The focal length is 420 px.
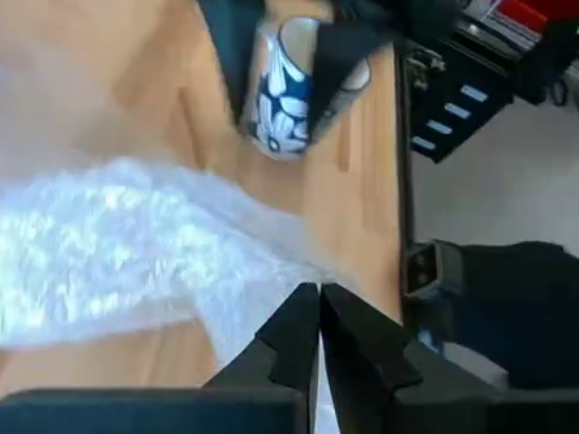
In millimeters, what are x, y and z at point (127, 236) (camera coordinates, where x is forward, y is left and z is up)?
(304, 118, -14)

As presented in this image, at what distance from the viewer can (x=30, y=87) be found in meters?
0.334

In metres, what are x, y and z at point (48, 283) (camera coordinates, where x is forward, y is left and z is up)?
(0.269, 0.157, -0.043)

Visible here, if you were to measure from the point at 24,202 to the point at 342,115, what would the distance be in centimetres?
33.5

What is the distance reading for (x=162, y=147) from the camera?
0.361 meters

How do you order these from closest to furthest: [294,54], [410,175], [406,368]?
[406,368]
[294,54]
[410,175]

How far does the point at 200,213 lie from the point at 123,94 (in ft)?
0.443

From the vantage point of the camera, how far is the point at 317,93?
0.944 feet

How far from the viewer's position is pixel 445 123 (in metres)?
0.760

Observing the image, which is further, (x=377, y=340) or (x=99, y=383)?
(x=99, y=383)

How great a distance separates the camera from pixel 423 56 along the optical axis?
0.677 meters

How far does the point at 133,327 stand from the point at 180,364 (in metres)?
0.040

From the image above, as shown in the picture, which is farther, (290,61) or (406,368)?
(290,61)

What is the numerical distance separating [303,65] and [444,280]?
0.210m

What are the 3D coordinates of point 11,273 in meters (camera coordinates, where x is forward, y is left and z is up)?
(0.263, 0.178, -0.036)

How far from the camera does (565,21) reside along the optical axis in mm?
618

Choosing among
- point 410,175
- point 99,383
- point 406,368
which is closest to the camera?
point 406,368

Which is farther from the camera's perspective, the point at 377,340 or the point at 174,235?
the point at 174,235

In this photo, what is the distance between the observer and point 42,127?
1.058 feet

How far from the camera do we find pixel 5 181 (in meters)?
0.290

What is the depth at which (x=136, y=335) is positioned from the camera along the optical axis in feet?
0.912

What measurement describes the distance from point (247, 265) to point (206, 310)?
1.91 inches

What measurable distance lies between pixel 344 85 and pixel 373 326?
0.764 feet
